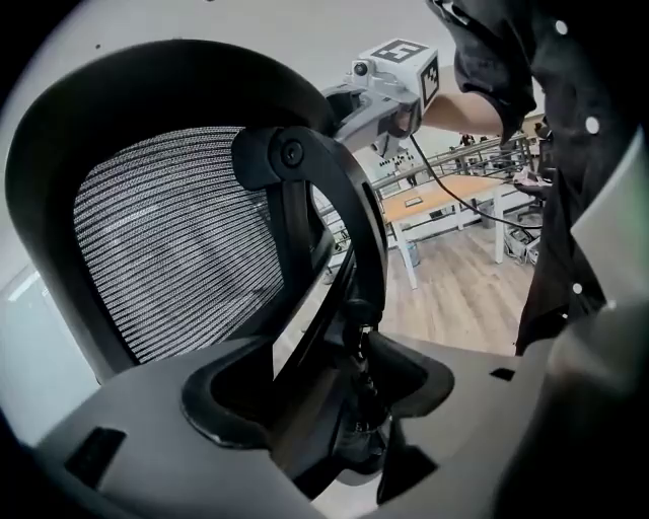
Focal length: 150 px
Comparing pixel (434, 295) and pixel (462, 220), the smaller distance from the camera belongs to pixel (434, 295).
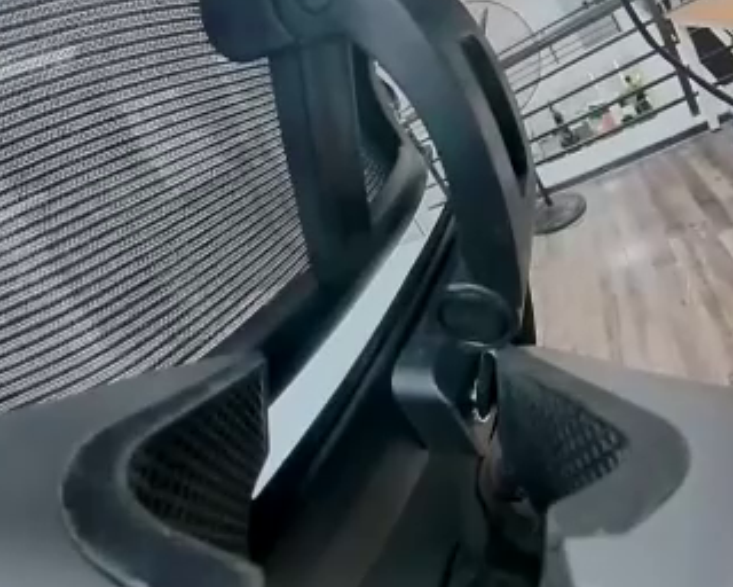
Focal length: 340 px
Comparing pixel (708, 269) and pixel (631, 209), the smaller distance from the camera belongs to pixel (708, 269).
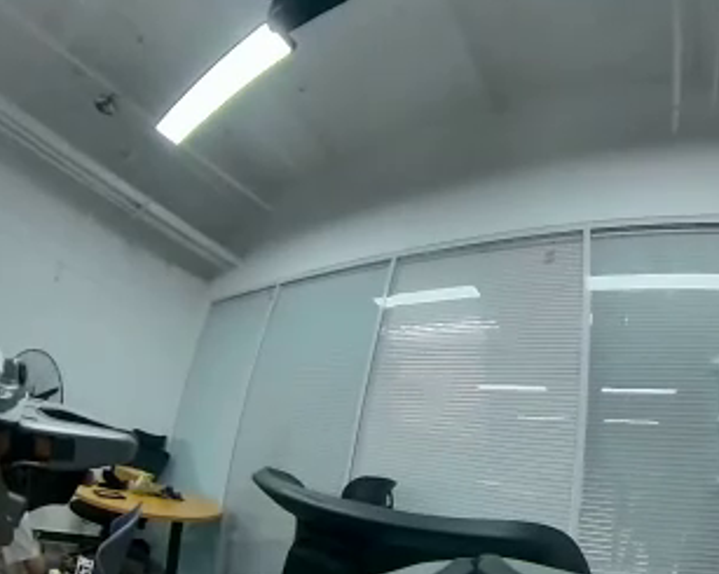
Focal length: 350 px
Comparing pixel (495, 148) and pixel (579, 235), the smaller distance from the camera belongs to pixel (579, 235).
